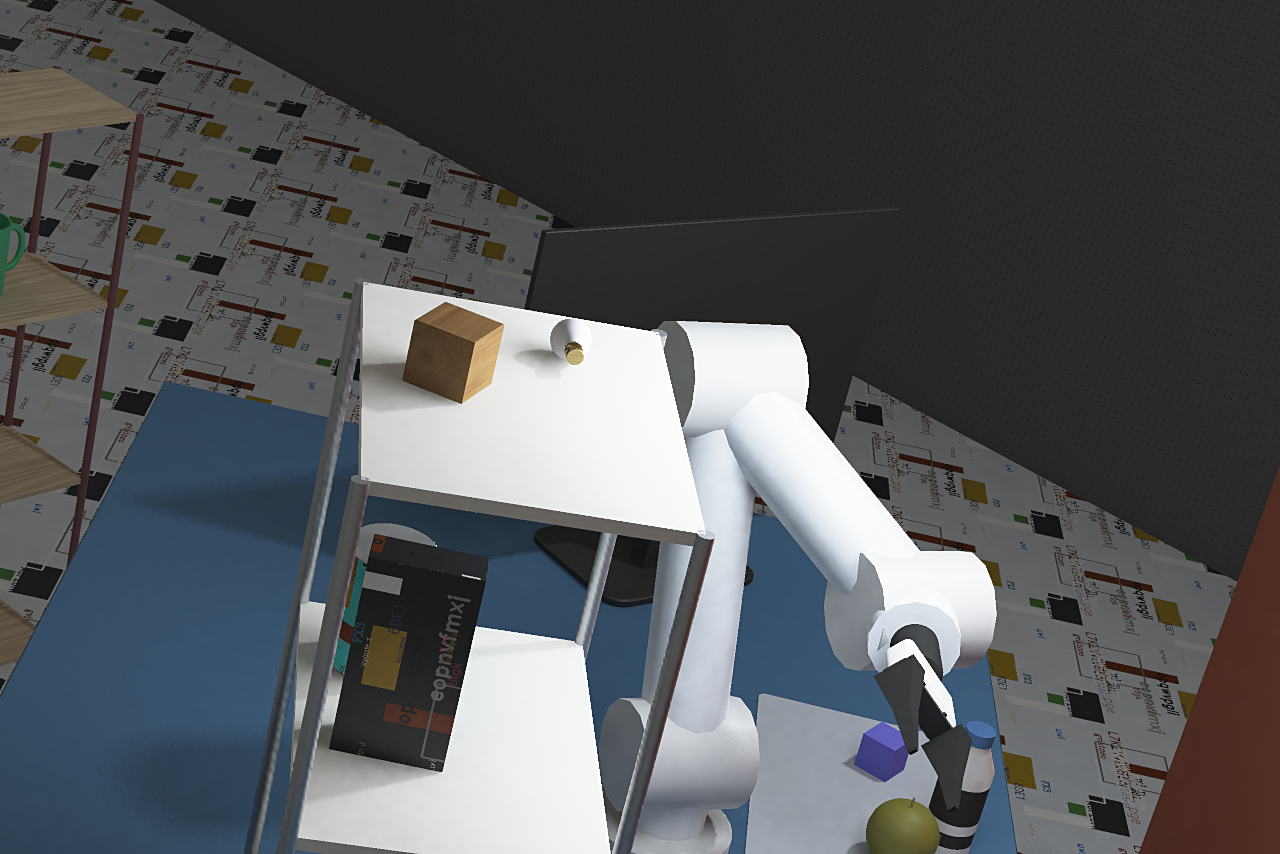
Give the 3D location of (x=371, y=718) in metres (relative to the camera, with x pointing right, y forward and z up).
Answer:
(-0.200, 1.979, -0.218)

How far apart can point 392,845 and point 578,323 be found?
0.413 m

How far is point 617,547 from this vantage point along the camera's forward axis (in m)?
3.030

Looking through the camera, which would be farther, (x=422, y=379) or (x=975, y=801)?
(x=975, y=801)

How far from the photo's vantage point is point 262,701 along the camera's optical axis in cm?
259.1

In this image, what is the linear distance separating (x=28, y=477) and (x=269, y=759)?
1.660 meters

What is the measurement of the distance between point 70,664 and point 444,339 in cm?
85.1

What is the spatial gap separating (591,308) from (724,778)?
58.4 cm

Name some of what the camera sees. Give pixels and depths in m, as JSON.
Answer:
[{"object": "bottle", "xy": [973, 794], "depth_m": 2.572}]

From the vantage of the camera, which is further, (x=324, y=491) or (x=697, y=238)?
(x=697, y=238)

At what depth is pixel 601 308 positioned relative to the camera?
2801 millimetres

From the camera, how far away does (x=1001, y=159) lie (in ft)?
17.214

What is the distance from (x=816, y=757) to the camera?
2727 millimetres

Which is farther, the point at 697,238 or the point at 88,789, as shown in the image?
the point at 697,238

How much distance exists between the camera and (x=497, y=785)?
2000 mm

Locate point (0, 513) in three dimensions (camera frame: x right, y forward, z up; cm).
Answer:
(-102.8, 426.2, -13.9)

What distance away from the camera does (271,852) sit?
7.780 feet

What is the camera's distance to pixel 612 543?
7.146 feet
